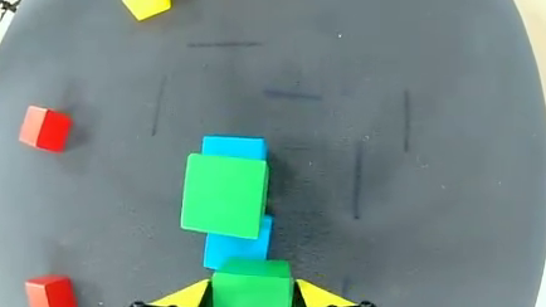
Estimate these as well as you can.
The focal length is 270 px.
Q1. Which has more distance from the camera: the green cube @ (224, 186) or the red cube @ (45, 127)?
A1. the red cube

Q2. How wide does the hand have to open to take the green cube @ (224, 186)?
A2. 30 millimeters

